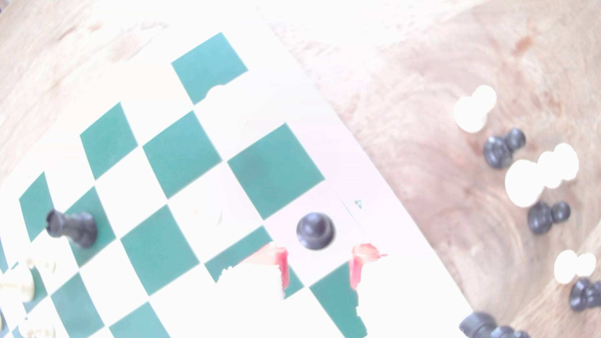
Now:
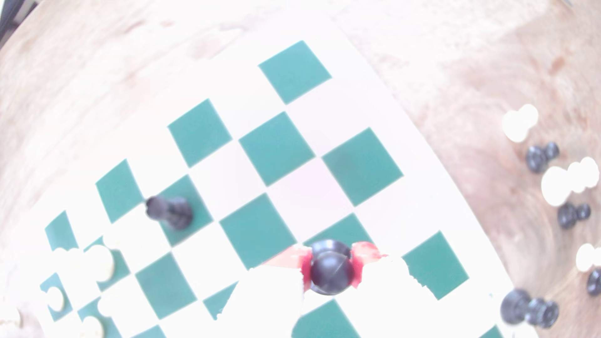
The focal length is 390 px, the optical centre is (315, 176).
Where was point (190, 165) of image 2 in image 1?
[96, 177]
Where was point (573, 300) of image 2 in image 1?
[553, 319]
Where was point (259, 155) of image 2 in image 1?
[162, 162]
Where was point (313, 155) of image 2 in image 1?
[219, 159]
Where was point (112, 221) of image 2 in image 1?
[31, 239]
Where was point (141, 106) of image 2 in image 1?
[59, 115]
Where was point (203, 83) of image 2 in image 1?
[114, 87]
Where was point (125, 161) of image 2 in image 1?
[43, 173]
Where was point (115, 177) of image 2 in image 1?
[34, 192]
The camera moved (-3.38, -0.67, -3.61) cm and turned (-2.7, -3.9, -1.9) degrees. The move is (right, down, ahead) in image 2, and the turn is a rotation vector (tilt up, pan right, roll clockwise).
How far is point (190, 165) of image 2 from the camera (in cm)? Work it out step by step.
In image 1: (96, 177)
Lens distortion: too large to triangulate
Depth by eye: about 23.7 cm
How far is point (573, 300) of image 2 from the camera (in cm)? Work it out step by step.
In image 1: (553, 319)
Lens distortion: too large to triangulate
Depth by eye: about 19.8 cm
